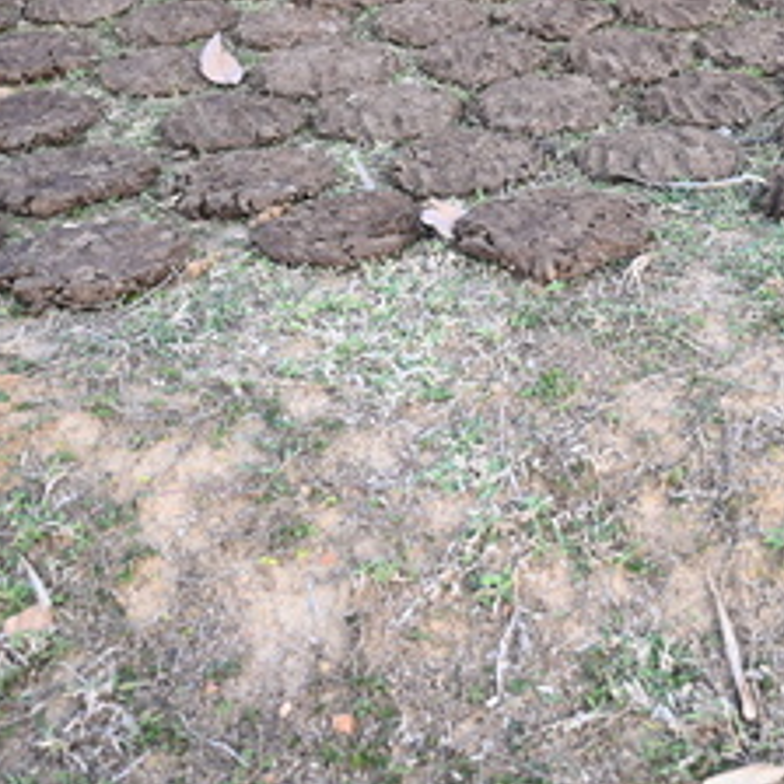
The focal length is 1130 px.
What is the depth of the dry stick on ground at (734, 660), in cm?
156.3
